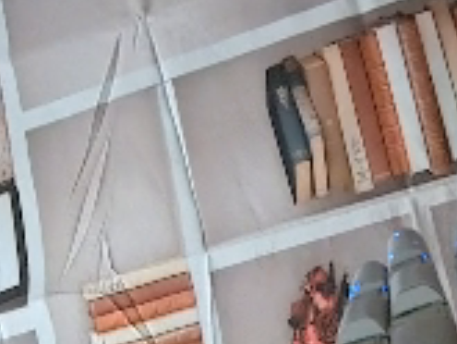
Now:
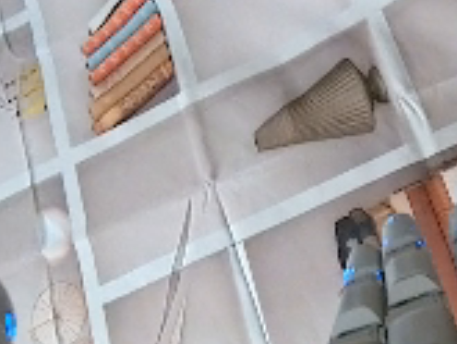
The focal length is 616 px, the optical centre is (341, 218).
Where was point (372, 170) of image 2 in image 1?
[308, 20]
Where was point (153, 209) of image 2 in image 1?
[81, 38]
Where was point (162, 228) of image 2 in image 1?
[89, 59]
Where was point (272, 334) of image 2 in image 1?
[197, 174]
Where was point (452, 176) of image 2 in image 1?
[386, 34]
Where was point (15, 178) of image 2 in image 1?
out of view
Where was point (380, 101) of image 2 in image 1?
out of view
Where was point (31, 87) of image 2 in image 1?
out of view
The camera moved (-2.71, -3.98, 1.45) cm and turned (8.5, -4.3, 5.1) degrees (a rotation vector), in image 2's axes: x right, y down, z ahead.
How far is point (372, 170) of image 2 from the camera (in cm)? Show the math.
In image 1: (308, 20)
Lens distortion: small, but non-square pixels can throw off triangulation
Depth by eye ≈ 56.7 cm
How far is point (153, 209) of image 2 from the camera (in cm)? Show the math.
In image 1: (81, 38)
Lens distortion: small, but non-square pixels can throw off triangulation
Depth by eye ≈ 61.9 cm
